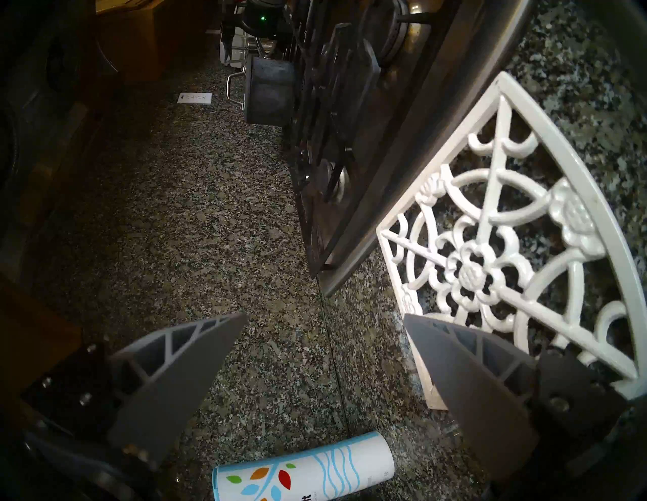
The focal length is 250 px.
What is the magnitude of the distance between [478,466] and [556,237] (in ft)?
0.587

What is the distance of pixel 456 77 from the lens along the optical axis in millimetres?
145

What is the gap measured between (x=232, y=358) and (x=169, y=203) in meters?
0.376

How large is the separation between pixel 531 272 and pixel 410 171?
12.5cm

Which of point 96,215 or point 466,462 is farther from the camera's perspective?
point 96,215

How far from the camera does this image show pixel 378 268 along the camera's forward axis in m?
0.291

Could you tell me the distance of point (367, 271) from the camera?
31.6cm

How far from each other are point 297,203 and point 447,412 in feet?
1.488

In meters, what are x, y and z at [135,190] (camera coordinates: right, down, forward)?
(-0.446, -0.147, 0.529)

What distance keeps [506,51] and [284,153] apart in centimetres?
66.2

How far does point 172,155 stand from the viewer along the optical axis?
60.9 centimetres

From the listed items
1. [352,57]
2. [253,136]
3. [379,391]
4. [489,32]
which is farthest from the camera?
[253,136]

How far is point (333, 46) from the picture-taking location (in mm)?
311

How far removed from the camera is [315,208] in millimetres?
430

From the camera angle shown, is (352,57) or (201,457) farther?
(201,457)

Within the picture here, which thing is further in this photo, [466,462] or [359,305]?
[359,305]

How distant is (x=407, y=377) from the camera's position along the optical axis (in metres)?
0.243

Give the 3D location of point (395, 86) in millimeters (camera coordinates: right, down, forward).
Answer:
(71, -162, 224)

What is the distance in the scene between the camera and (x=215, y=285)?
18.49 inches

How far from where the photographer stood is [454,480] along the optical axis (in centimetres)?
17.0

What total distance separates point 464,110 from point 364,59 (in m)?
0.136

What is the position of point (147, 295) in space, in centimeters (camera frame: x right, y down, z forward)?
(-32.7, 8.2, 42.6)

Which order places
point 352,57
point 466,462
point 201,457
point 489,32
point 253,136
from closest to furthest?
point 489,32
point 466,462
point 352,57
point 201,457
point 253,136
